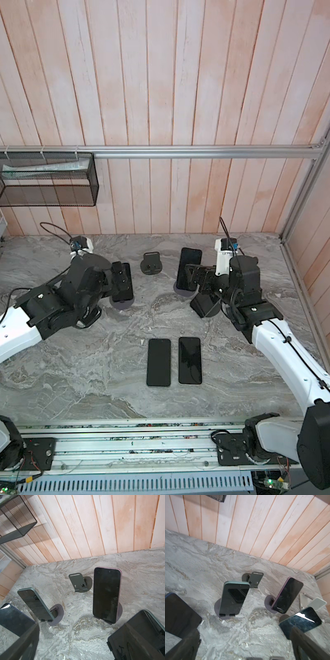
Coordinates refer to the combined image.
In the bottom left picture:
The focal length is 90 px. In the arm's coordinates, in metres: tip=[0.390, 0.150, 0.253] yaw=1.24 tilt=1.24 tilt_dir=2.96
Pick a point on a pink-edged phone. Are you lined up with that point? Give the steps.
Pink-edged phone: at (107, 595)
Where the gripper would land if it went straight down: (111, 650)
Error right in the picture ~ 0.025 m (measured parallel to the ground, though from here the point appears left of the landing spot)
Error up in the picture ~ 0.104 m
Picture right, in the arm's axes = (cos(yaw), sin(yaw)) = (cos(1.24), sin(1.24)) = (0.325, 0.946)
Picture up, in the arm's axes = (-sin(yaw), cos(yaw)) = (-0.946, 0.325)
Move = error right * picture right + error up * picture up = 0.025 * (0.325, 0.946) + 0.104 * (-0.946, 0.325) = (-0.090, 0.057) m
Goal = tip + move = (0.390, 0.150) + (-0.090, 0.057) = (0.300, 0.207) m
Distance to move = sqrt((-0.090)**2 + 0.057**2) = 0.107 m
Lined up (within 0.02 m)? 0.107 >= 0.02, so no
